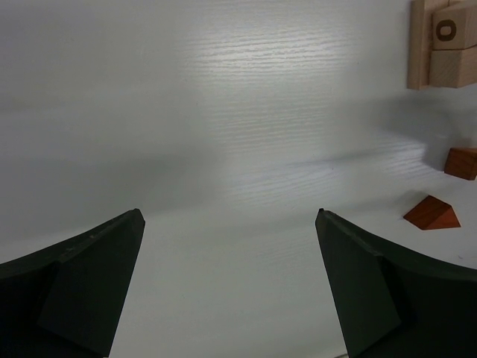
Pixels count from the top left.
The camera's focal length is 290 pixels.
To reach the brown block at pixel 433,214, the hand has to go right.
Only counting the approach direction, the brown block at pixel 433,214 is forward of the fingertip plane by 9.6 cm.
